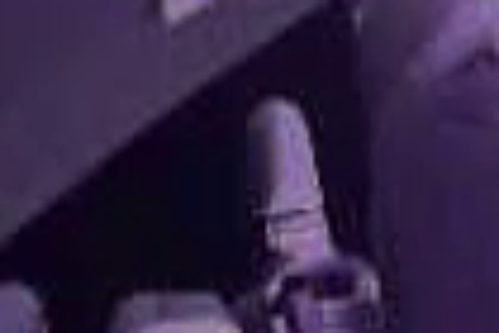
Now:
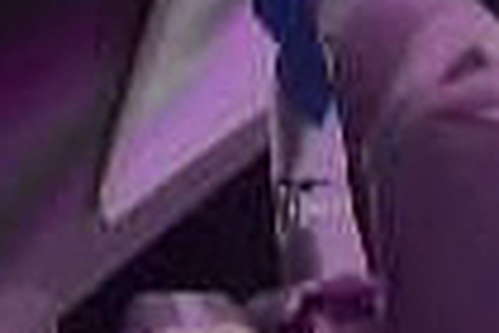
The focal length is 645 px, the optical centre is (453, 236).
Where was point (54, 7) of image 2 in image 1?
out of view
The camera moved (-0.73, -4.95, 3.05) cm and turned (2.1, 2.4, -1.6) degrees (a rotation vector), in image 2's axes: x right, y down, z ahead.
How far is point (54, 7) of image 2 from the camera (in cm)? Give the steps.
Match in image 1: out of view, so can't triangulate
Depth ≈ 8.0 cm
